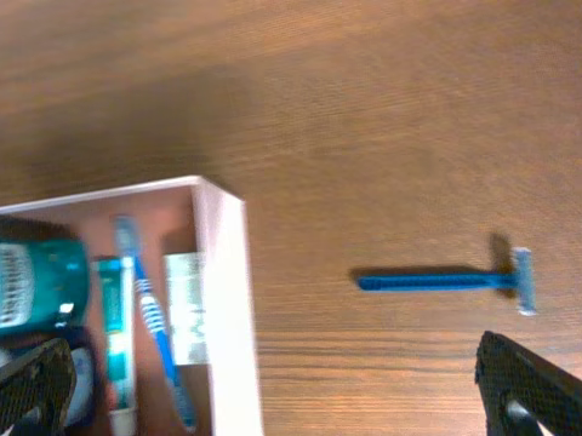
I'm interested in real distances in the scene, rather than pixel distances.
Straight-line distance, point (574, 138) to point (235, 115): 26 cm.
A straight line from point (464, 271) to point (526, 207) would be 6 cm long.
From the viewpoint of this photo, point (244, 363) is 28 cm away.
